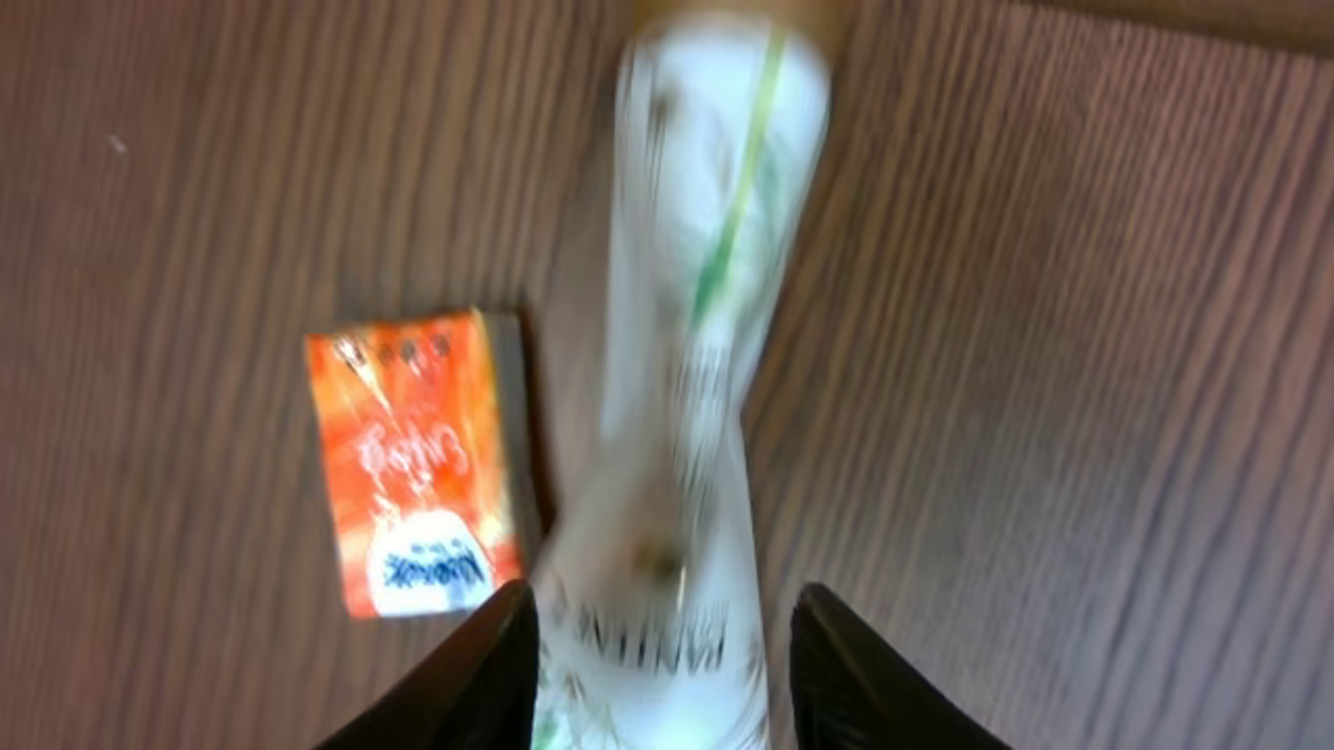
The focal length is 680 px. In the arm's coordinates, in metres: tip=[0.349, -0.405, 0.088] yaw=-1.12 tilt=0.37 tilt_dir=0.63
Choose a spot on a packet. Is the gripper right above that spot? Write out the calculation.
Packet: at (413, 382)
Going straight down, the gripper lands at: (677, 525)
Gap right in the picture ≈ -0.064 m
Gap up in the picture ≈ 0.029 m
Picture right, in the arm's axes = (cos(yaw), sin(yaw)) = (cos(-1.12), sin(-1.12)) = (0.436, -0.900)
Picture up, in the arm's axes = (-sin(yaw), cos(yaw)) = (0.900, 0.436)
Move = gap right × picture right + gap up × picture up = -0.064 × (0.436, -0.900) + 0.029 × (0.900, 0.436) = (-0.002, 0.070) m
New position = tip + move = (0.349, -0.405) + (-0.002, 0.070) = (0.347, -0.335) m
Length of the move = √((-0.002)² + 0.070²) = 0.070 m
Lined up (within 0.02 m)? 0.070 ≥ 0.02, so no
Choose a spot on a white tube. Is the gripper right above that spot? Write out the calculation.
White tube: at (678, 311)
Going straight down, the gripper lands at: (677, 525)
Gap right in the picture ≈ -0.001 m
Gap up in the picture ≈ 0.045 m
Picture right, in the arm's axes = (cos(yaw), sin(yaw)) = (cos(-1.12), sin(-1.12)) = (0.436, -0.900)
Picture up, in the arm's axes = (-sin(yaw), cos(yaw)) = (0.900, 0.436)
Move = gap right × picture right + gap up × picture up = -0.001 × (0.436, -0.900) + 0.045 × (0.900, 0.436) = (0.040, 0.021) m
New position = tip + move = (0.349, -0.405) + (0.040, 0.021) = (0.389, -0.384) m
Length of the move = √(0.040² + 0.021²) = 0.045 m
Lined up (within 0.02 m)? 0.045 ≥ 0.02, so no
